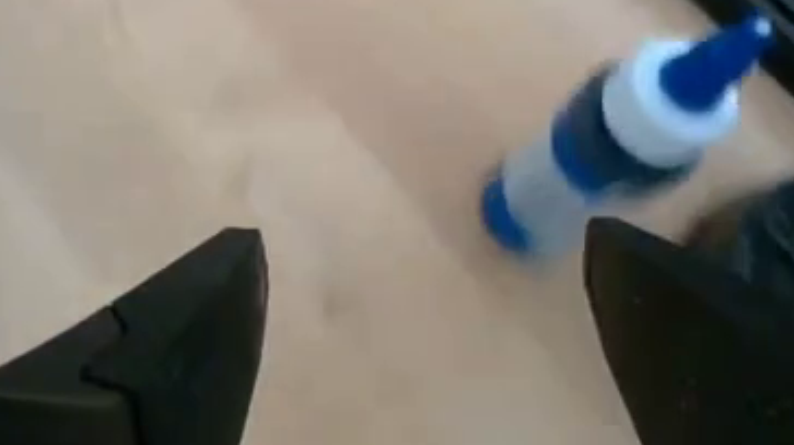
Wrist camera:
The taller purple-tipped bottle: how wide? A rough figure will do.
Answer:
The taller purple-tipped bottle: about 3 centimeters.
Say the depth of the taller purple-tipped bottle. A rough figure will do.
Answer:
16 centimeters.
